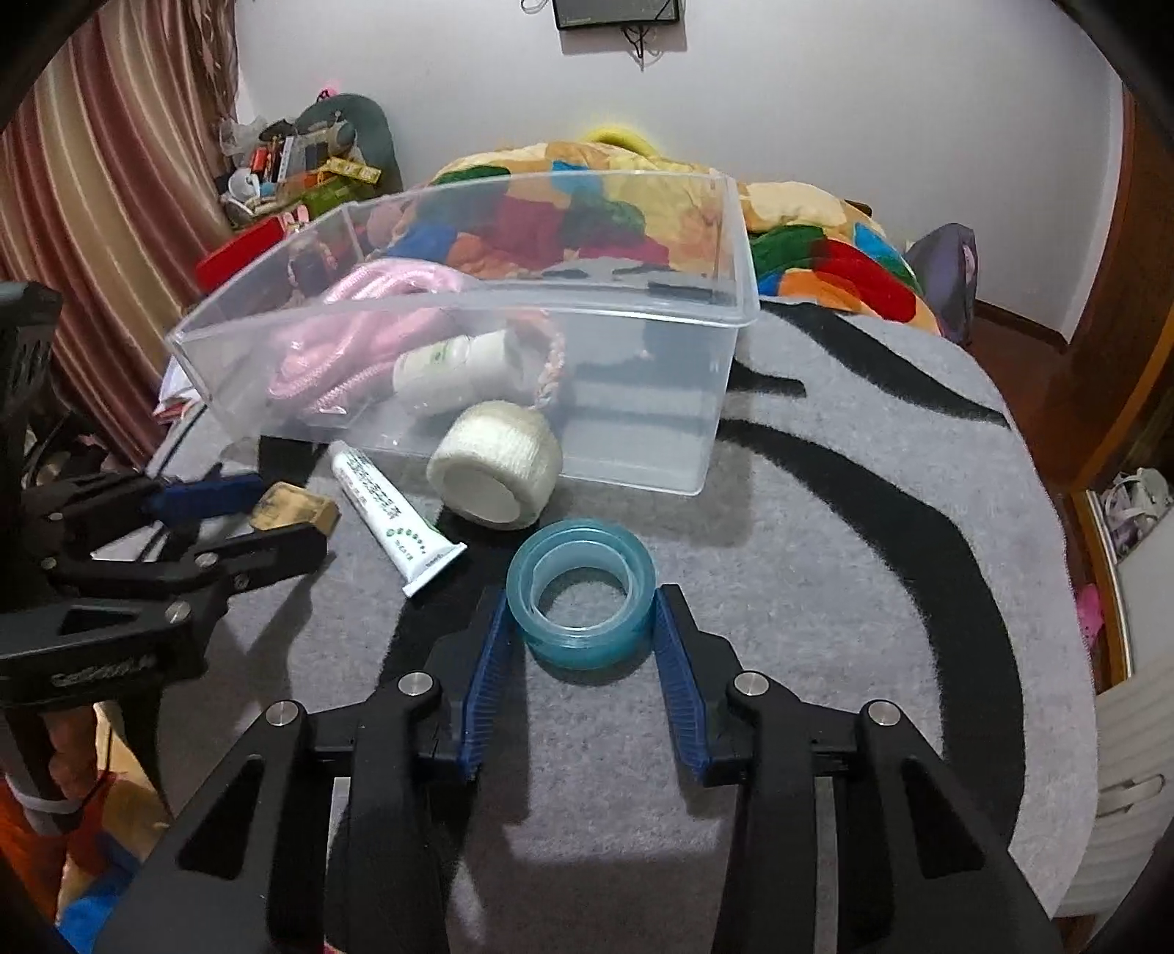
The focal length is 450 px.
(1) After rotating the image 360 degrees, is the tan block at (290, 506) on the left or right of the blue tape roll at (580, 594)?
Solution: Left.
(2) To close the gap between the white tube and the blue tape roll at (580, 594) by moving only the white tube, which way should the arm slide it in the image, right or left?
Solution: Right.
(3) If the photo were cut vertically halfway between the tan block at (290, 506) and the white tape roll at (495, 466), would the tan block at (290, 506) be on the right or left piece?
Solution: Left.
